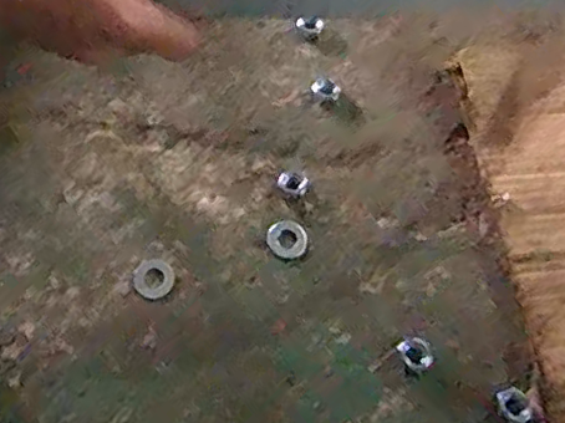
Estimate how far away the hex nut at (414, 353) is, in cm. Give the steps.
Edge pixels: (407, 337), (425, 370)
True span ~ 2.3 cm
Span in the image = sqrt((425 - 407)**2 + (370 - 337)**2) = 38 px
Focal length ~ 700 px
Depth = focal length * true span / span in the image = 700 * 2.3 / 38 = 42.4 cm
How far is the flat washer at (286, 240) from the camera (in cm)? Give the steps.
Edge pixels: (265, 240), (308, 240)
True span ~ 2.9 cm
Span in the image = 308 - 265 = 43 px
Depth = focal length * true span / span in the image = 700 * 2.9 / 43 = 47.2 cm
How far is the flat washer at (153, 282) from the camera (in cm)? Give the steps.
Edge pixels: (131, 279), (175, 279)
True span ~ 2.8 cm
Span in the image = 175 - 131 = 44 px
Depth = focal length * true span / span in the image = 700 * 2.8 / 44 = 44.5 cm
